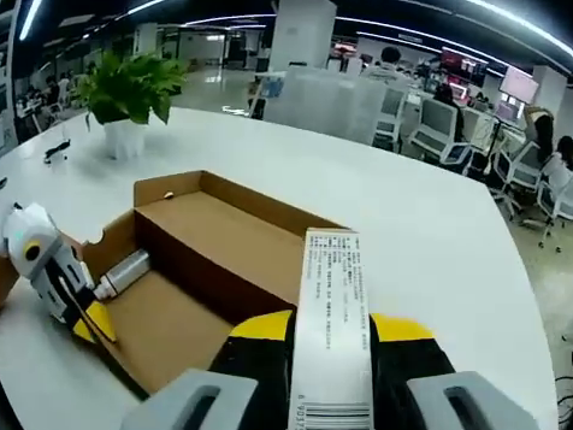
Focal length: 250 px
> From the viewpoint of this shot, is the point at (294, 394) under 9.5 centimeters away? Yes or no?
yes
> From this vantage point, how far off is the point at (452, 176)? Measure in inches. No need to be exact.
29 inches
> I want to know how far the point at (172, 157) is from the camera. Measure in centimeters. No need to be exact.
68 centimeters
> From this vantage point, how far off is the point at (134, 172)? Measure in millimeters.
597 millimeters
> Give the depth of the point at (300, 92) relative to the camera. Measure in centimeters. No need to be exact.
98 centimeters
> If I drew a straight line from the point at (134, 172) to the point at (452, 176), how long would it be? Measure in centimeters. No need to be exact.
100 centimeters
